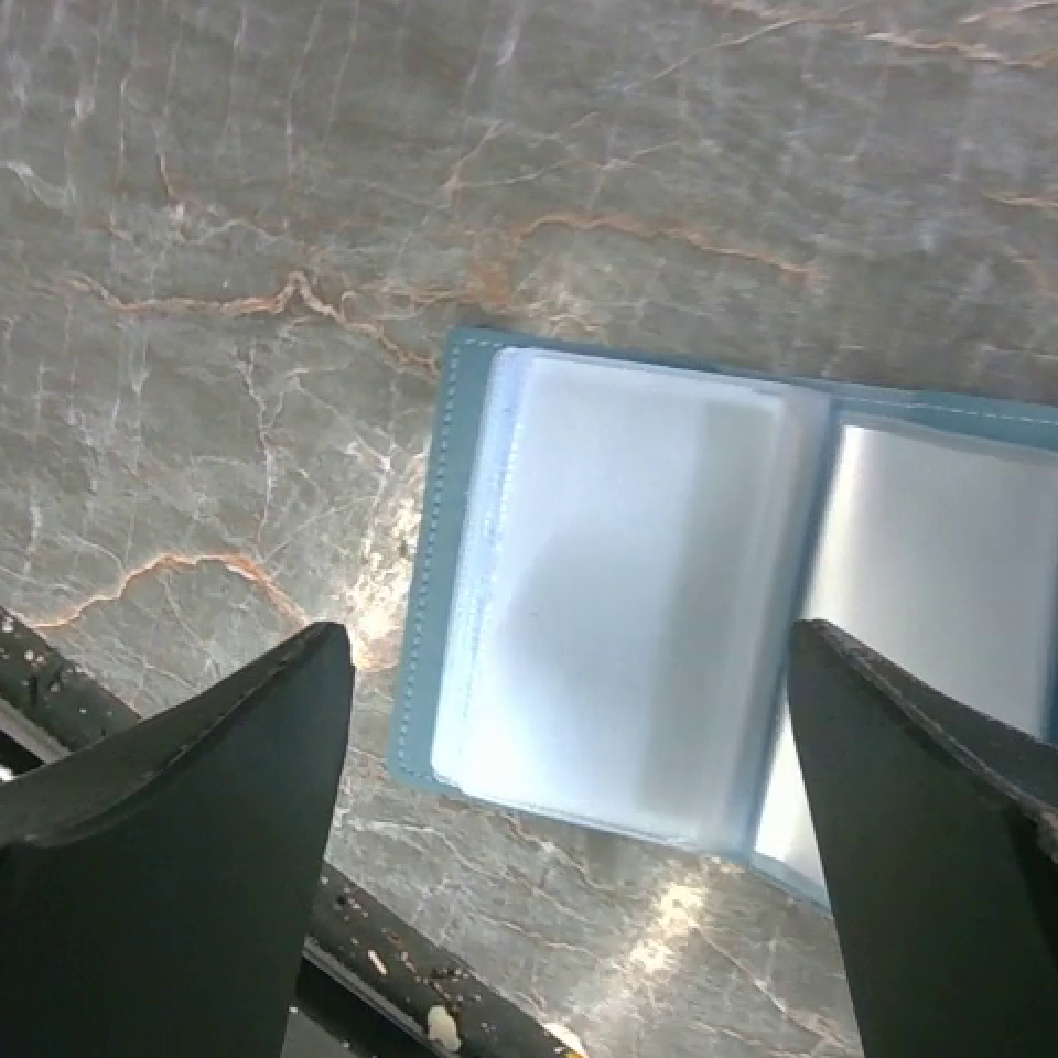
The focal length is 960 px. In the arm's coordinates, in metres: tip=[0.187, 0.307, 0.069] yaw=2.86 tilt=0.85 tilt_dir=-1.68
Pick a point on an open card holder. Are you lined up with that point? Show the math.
Open card holder: at (684, 554)
Spot straight below the gripper: (616, 604)
Error right in the image: about 0.014 m
Error up in the image: about 0.010 m
Image right, in the arm's axes = (cos(yaw), sin(yaw)) = (cos(2.86), sin(2.86)) = (-0.961, 0.278)
Image up, in the arm's axes = (-sin(yaw), cos(yaw)) = (-0.278, -0.961)
Move = error right * image right + error up * image up = 0.014 * (-0.961, 0.278) + 0.010 * (-0.278, -0.961) = (-0.016, -0.006) m
Target = tip + move = (0.187, 0.307) + (-0.016, -0.006) = (0.171, 0.301) m
Length of the move = sqrt((-0.016)^2 + (-0.006)^2) = 0.017 m
Lined up (within 0.02 m)? 0.017 < 0.02, so yes
